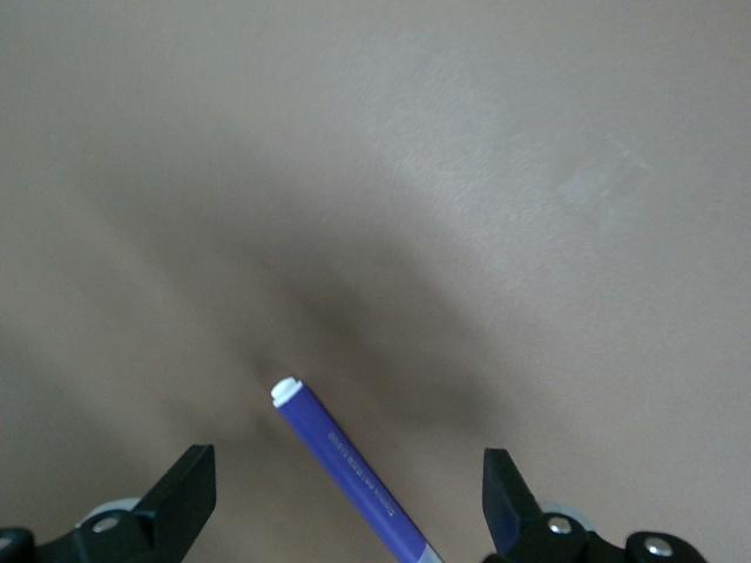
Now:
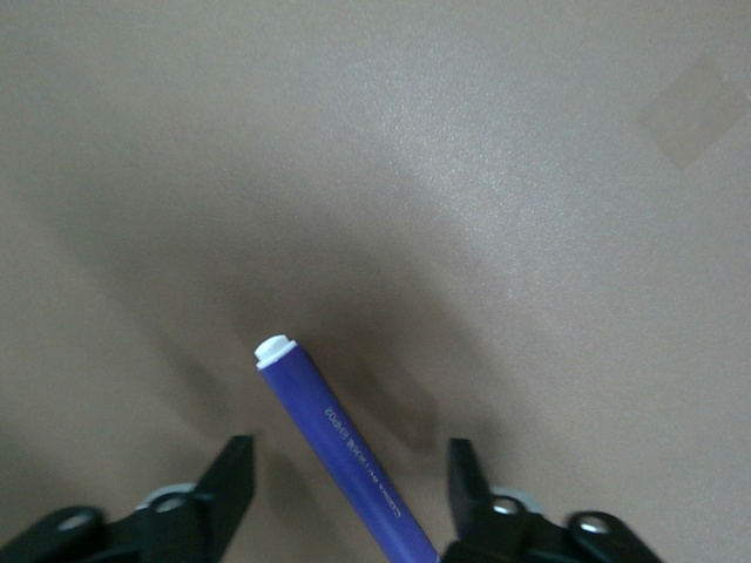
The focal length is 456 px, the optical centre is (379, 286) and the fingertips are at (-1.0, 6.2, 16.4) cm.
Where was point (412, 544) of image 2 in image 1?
[407, 538]
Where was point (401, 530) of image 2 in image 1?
[397, 527]
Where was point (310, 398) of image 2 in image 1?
[316, 426]
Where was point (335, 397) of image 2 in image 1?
[337, 424]
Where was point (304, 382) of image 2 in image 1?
[311, 416]
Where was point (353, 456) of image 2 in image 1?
[351, 469]
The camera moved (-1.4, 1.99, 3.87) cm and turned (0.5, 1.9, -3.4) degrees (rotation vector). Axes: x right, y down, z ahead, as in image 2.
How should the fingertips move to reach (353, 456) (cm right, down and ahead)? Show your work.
Same point in image 1: (351, 469)
Lens distortion: small
Corrected for the turn = (351, 469) rotated by (-0.5, -1.9, 3.4) degrees = (325, 472)
Disparity in x = 325 - 353 = -28 px
Pixels from centre = 325 - 379 = -54 px
Depth = (focal length · move right - pixels from centre · move ahead) / disparity = (456 · (-1.4) - (-54) · 3.87) / (-28) = (-638.4 - (-208.98)) / (-28) = -429.42 / (-28) = 15.3 cm
Right of the camera = (x - centre x) · depth / focal length = (353 - 379) · 15.3 / 456 = -0.9 cm
Down from the camera = (y - centre y) · depth / focal length = (456 - 286) · 15.3 / 456 = 5.7 cm
Offset = (right, down, depth) - fingertips = (-0.9, 5.7, 15.3) - (-1.0, 6.2, 16.4) = (0.1, -0.5, -1.1) cm
Would the fingertips close on that exact spot? yes
